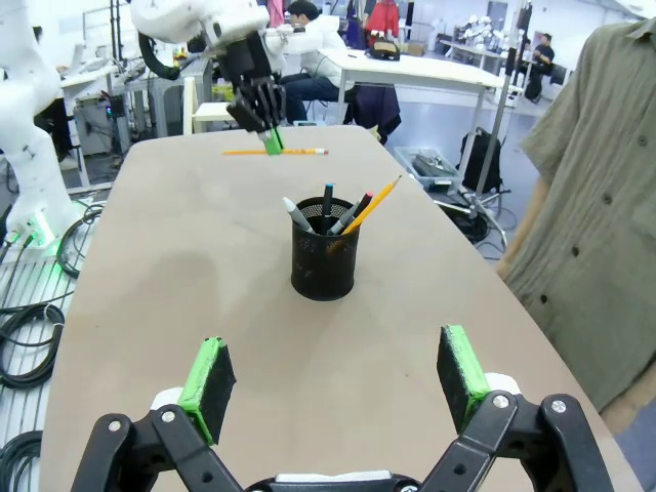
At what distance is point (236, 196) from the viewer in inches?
24.46

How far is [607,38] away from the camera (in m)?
0.345

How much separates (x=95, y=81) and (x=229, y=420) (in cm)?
249.2

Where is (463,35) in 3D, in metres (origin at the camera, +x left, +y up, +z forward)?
(-2.384, 3.893, 5.484)

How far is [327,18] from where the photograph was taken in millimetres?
2388

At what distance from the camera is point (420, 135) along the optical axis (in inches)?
134.31

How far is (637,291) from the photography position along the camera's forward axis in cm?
37.5

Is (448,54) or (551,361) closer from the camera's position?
(551,361)

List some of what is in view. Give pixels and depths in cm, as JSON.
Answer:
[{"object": "whitish-grey pen", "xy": [296, 214], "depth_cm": 39.4}, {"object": "holder", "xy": [323, 262], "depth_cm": 41.4}]

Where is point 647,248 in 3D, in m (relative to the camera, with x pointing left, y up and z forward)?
(-0.408, 0.009, 0.351)

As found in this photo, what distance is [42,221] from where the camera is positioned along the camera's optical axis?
25.01 inches

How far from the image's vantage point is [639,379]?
40.6 centimetres

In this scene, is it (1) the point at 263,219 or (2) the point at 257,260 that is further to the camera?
(1) the point at 263,219

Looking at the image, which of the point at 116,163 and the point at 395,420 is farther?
the point at 116,163

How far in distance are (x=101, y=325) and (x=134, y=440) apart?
0.368 m

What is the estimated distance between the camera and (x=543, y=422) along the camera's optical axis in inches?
3.30

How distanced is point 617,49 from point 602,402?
0.536m

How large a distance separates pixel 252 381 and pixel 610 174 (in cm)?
51.7
